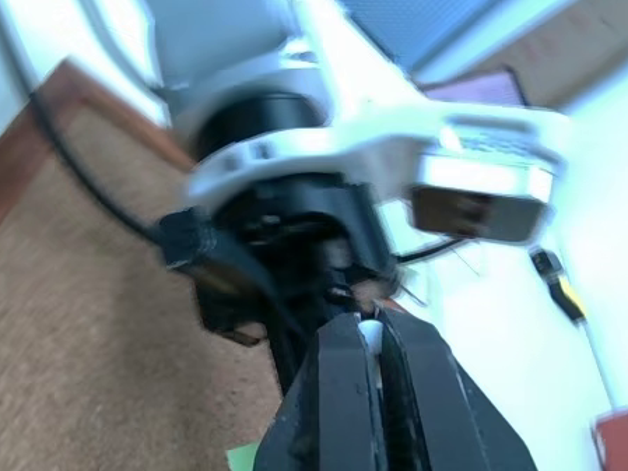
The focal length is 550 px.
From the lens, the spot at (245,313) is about 164 mm away.
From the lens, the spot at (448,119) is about 157 mm away.
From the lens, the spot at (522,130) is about 154 mm away.
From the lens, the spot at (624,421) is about 549 mm away.
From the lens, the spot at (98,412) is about 186 mm away.
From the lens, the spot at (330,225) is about 155 mm away.
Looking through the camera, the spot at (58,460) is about 167 mm away.
